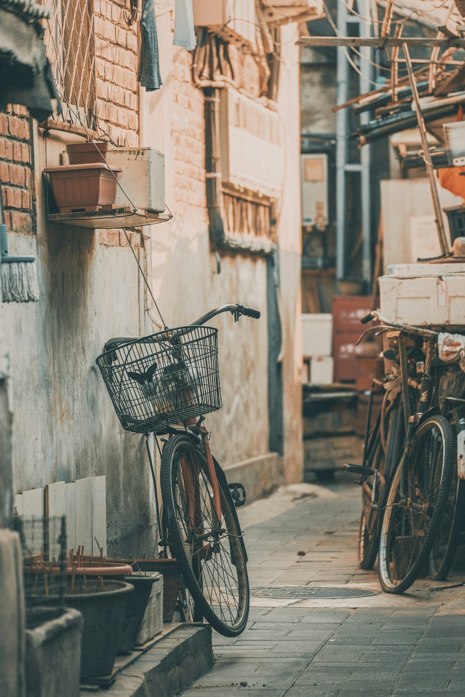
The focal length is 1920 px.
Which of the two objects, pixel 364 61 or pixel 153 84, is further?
pixel 364 61

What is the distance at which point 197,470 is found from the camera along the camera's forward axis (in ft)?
34.8

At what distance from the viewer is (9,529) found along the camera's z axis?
650 cm

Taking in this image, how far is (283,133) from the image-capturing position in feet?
75.9

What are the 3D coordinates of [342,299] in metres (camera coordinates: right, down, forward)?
(1.65, -0.73, 28.70)

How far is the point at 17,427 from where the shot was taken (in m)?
9.24

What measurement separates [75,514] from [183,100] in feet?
27.1

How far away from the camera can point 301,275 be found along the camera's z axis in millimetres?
31871

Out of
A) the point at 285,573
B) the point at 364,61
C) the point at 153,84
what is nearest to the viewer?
the point at 153,84

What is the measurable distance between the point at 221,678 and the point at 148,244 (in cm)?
453

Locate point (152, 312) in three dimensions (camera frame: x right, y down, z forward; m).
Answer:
(-0.57, -0.26, 13.63)

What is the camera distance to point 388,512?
43.5 feet

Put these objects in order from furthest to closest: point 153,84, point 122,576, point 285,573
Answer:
point 285,573 > point 153,84 > point 122,576

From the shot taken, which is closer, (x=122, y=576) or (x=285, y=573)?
(x=122, y=576)

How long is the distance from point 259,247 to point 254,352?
46.9 inches

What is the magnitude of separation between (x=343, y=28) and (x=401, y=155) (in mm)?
11199

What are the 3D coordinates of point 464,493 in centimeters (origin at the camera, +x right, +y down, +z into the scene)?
(149, 93, 1232)

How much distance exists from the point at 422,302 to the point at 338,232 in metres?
17.9

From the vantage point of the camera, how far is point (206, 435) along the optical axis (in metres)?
10.7

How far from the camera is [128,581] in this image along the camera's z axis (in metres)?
8.58

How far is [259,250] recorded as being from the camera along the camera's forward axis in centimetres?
2153

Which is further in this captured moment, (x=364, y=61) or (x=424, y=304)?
(x=364, y=61)

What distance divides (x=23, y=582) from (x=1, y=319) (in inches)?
80.4
